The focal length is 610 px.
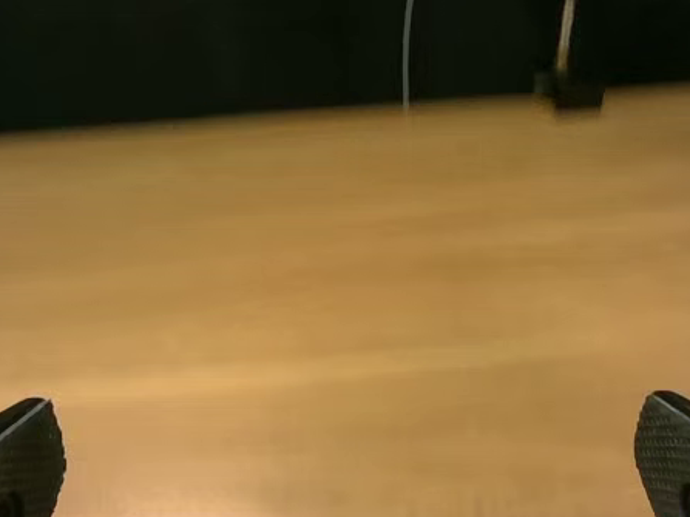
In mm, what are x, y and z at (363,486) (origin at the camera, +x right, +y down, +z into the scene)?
(8, 96, 263)

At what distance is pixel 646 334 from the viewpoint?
0.33m

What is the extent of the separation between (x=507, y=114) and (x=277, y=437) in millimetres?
420

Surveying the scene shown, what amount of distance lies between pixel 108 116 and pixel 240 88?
15.4cm

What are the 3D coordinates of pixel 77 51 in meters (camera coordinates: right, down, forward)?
(-0.289, -0.223, 0.631)

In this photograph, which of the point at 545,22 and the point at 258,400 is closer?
the point at 258,400

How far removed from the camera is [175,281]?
1.262 ft

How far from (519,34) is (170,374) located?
1.810 ft

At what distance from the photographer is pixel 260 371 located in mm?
320

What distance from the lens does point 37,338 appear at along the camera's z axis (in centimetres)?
34.6

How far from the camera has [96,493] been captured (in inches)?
10.39

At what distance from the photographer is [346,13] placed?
63.8 centimetres

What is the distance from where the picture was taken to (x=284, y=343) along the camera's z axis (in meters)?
0.34

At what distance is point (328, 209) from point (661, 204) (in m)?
0.24

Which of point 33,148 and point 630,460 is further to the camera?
point 33,148

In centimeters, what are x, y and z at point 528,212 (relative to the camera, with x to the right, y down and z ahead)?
(13.3, -3.4, 43.7)

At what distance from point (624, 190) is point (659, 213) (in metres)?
0.04

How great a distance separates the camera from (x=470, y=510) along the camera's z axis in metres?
0.25

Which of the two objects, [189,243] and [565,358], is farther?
[189,243]

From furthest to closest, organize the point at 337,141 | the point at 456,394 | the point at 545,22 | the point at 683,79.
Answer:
1. the point at 683,79
2. the point at 545,22
3. the point at 337,141
4. the point at 456,394

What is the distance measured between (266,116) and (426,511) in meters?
0.53

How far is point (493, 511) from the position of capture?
25.1 centimetres

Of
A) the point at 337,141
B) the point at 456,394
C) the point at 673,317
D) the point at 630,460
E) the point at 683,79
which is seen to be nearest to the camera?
the point at 630,460
